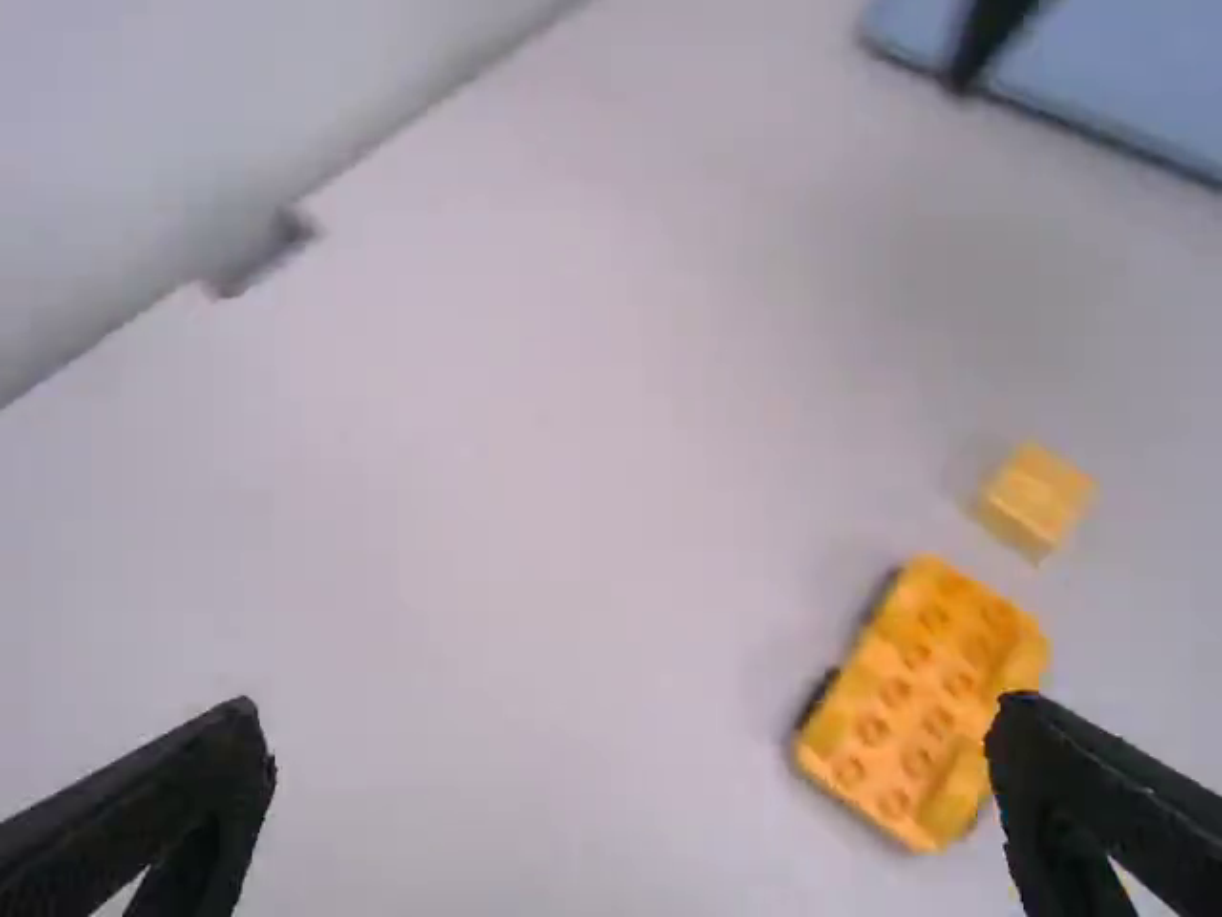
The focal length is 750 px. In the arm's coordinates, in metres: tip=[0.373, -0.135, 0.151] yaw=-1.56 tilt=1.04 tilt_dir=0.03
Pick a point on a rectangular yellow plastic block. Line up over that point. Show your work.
Rectangular yellow plastic block: at (892, 740)
Where the gripper would land: (657, 870)
Offset right in the picture ≈ 0.080 m
Offset up in the picture ≈ 0.035 m
Picture right, in the arm's axes = (cos(yaw), sin(yaw)) = (cos(-1.56), sin(-1.56)) = (0.011, -1.000)
Picture up, in the arm's axes = (-sin(yaw), cos(yaw)) = (1.000, 0.011)
Move = offset right × picture right + offset up × picture up = 0.080 × (0.011, -1.000) + 0.035 × (1.000, 0.011) = (0.036, -0.080) m
Goal = tip + move = (0.373, -0.135) + (0.036, -0.080) = (0.409, -0.215) m
Length of the move = √(0.036² + (-0.080)²) = 0.088 m
Already lined up (within 0.02 m)? 0.088 ≥ 0.02, so no
